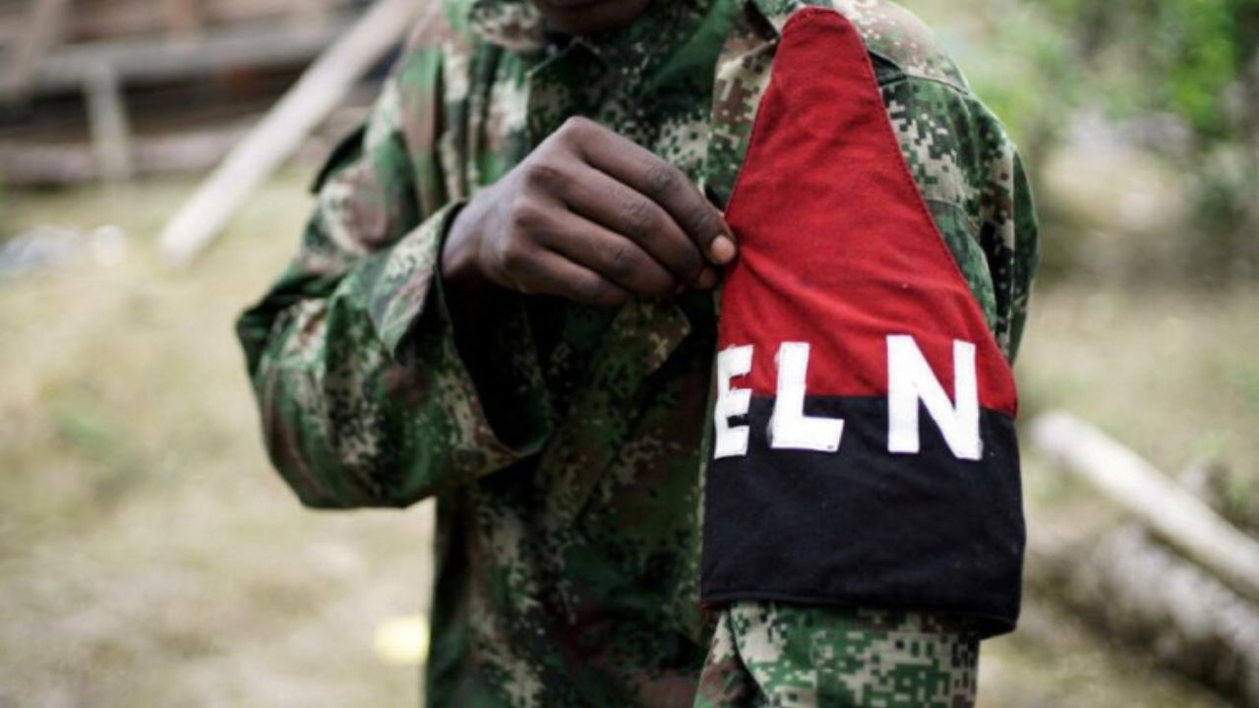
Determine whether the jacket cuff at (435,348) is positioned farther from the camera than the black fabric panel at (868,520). yes
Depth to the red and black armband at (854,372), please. ~0.797 m
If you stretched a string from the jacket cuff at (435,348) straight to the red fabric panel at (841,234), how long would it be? ~0.256 m
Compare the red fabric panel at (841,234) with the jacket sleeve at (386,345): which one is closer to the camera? the red fabric panel
